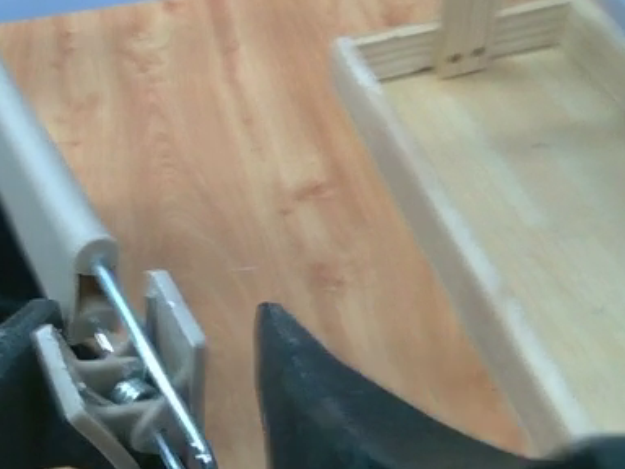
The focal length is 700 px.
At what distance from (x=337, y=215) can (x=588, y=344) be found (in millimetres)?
197

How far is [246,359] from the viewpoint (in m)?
0.49

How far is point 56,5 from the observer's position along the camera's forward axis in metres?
0.77

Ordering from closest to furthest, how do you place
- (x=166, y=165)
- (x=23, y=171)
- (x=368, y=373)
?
(x=23, y=171) → (x=368, y=373) → (x=166, y=165)

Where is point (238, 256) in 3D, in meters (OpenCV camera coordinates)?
(-0.059, 0.017, 0.544)

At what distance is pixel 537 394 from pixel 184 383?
0.36 meters

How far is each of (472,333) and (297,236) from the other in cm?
14.8

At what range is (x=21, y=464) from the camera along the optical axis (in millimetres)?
107

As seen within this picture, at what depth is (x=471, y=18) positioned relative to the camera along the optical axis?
63.2cm

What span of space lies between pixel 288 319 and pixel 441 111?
0.54 meters

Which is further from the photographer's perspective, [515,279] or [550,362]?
[515,279]

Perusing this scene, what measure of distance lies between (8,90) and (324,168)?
1.467 ft

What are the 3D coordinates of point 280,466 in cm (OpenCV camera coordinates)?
(-0.5, 3.6, 10.8)

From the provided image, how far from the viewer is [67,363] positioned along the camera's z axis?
11.8cm

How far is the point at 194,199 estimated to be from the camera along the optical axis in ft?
1.90

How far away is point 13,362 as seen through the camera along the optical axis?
0.337 feet

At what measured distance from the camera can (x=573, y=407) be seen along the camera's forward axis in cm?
42.6

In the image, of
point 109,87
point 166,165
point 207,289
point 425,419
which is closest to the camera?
point 425,419

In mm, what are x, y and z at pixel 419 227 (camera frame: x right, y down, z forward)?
(77, -6, 548)

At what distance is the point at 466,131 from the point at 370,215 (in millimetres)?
128

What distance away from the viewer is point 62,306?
0.14 m

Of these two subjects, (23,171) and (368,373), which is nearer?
(23,171)

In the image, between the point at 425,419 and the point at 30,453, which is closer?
the point at 425,419
